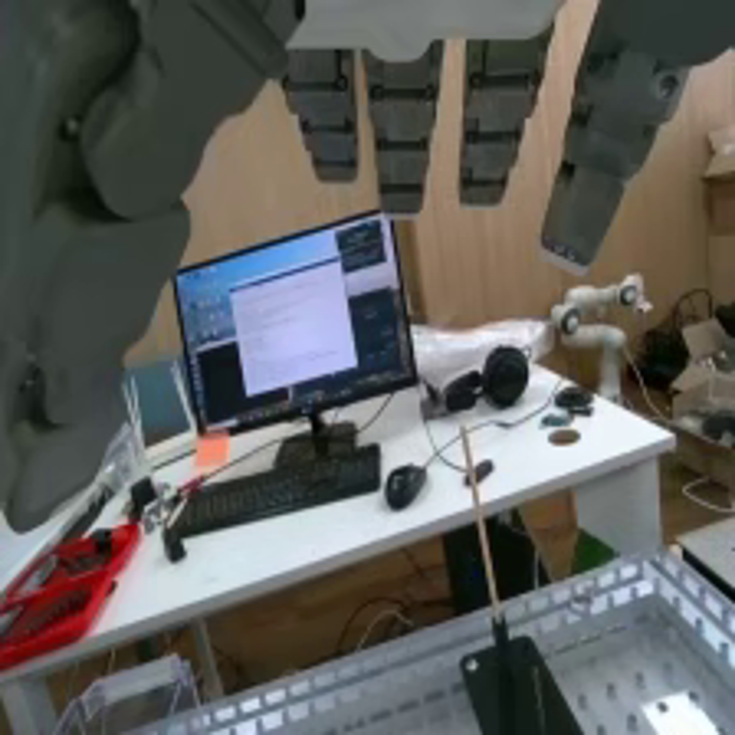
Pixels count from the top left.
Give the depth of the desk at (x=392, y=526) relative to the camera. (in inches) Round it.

about 29 in

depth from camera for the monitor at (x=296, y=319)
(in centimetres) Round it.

about 104 cm

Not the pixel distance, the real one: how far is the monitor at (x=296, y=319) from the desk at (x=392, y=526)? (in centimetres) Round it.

about 46 cm

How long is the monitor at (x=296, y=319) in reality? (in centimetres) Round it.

about 52 cm

